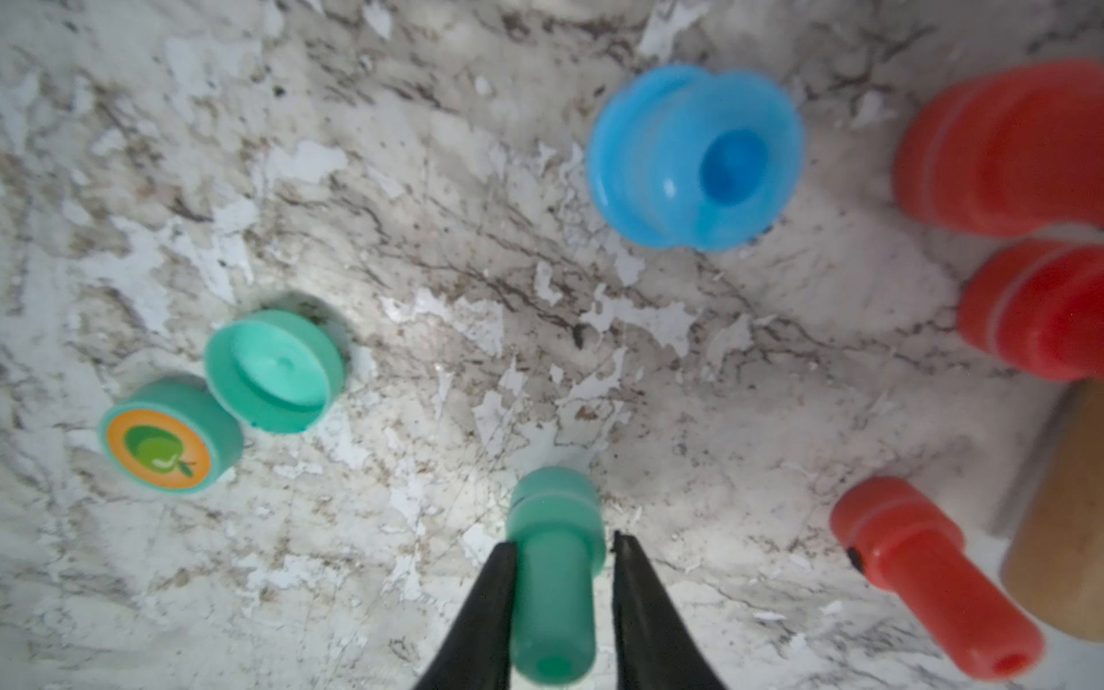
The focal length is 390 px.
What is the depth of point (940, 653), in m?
0.152
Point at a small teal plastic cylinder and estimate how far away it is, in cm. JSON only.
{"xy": [565, 631], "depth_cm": 7.0}
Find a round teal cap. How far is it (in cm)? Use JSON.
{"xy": [273, 367], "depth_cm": 8.9}
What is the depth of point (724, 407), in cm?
10.0
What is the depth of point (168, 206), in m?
0.077
